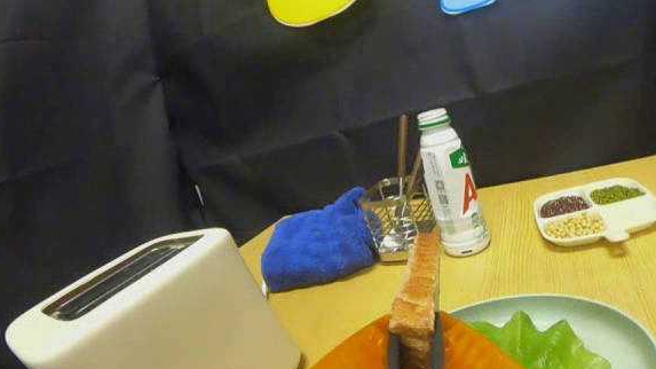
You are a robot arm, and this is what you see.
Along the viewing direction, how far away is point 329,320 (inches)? about 15.4 inches
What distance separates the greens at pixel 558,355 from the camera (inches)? about 8.0 inches
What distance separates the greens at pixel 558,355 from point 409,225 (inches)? about 12.2 inches
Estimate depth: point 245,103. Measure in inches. about 36.6 inches
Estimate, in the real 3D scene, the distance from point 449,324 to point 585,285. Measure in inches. about 10.4 inches
